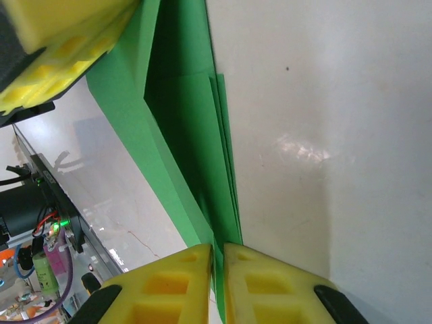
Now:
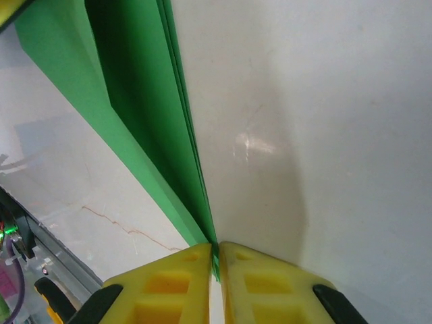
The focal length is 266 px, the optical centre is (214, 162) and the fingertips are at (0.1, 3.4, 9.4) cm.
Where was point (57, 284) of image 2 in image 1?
[99, 281]
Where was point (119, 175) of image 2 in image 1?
[163, 220]
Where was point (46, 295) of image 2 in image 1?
[90, 290]
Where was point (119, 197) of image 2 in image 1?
[163, 238]
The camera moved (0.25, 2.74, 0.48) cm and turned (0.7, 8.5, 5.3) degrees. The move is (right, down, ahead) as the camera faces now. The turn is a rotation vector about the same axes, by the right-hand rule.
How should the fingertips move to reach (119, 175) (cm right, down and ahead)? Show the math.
Match in image 1: (163, 220)
Lens distortion: small
Corrected for the turn = (163, 220) rotated by (-0.7, -8.5, -5.3) degrees = (127, 232)
Parallax in y = 232 − 175 = 57 px
Pixels from centre = 232 − 162 = 70 px
Depth = (focal length × move down − pixels from centre × move ahead) ÷ parallax = (266 × 2.74 − 70 × 0.48) ÷ 57 = (728.84 − 33.6) ÷ 57 = 695.24 ÷ 57 = 12.2 cm
Right of the camera = (x − centre x) × depth ÷ focal length = (119 − 214) × 12.2 ÷ 266 = -4.4 cm
Down from the camera = (y − centre y) × depth ÷ focal length = (175 − 162) × 12.2 ÷ 266 = 0.6 cm
From the fingertips = (right, down, depth) − fingertips = (-4.4, 0.6, 12.2) − (0.1, 3.4, 9.4) = (-4.5, -2.8, 2.8) cm
Would closing now pinch that exact spot? no
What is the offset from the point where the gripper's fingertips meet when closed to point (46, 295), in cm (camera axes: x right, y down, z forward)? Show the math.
Match in image 1: (90, 290)
Lens distortion: small
Corrected for the turn = (90, 290) rotated by (-0.7, -8.5, -5.3) degrees = (51, 319)
Parallax in y = 319 − 295 = 24 px
Pixels from centre = 319 − 162 = 157 px
Depth = (focal length × move down − pixels from centre × move ahead) ÷ parallax = (266 × 2.74 − 157 × 0.48) ÷ 24 = (728.84 − 75.36) ÷ 24 = 653.48 ÷ 24 = 27.2 cm
Right of the camera ≈ -17.4 cm
Down from the camera ≈ 13.8 cm
From the fingertips = (right, down, depth) − fingertips = (-17.4, 13.8, 27.2) − (0.1, 3.4, 9.4) = (-17.5, 10.4, 17.8) cm
Would closing now pinch that exact spot? no
